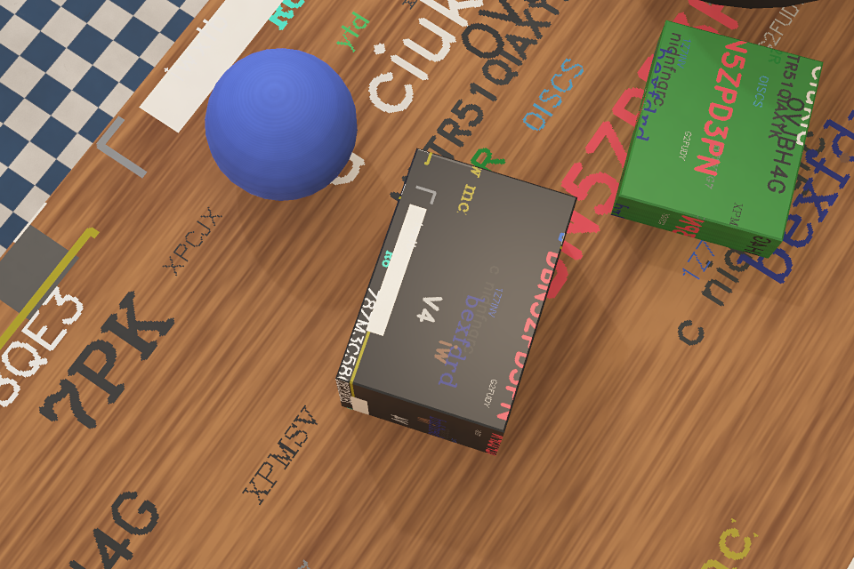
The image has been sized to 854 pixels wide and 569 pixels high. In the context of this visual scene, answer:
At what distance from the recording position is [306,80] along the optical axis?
1.877 ft

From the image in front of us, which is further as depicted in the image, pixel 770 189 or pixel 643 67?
pixel 643 67

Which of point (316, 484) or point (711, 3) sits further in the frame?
point (711, 3)

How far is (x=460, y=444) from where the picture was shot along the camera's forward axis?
59.1cm

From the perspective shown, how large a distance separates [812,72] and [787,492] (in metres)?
0.19

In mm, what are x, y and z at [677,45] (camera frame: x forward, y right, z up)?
(620, 114, 109)

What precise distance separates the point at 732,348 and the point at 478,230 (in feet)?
0.44

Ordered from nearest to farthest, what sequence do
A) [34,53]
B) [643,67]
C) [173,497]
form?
[173,497] → [643,67] → [34,53]

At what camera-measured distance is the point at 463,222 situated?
22.13 inches

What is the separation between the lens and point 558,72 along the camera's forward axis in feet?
2.11

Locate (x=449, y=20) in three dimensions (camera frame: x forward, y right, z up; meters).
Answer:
(0.651, 0.011, 0.127)

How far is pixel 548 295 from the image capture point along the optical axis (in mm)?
612

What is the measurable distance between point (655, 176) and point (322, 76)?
0.15m

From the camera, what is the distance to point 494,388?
54.2 centimetres

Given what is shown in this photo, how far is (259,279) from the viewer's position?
613mm

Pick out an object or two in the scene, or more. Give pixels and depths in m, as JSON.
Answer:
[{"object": "ball", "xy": [281, 124], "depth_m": 0.565}]

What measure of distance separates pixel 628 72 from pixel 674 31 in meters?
0.03

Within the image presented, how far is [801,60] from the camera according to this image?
2.031 ft
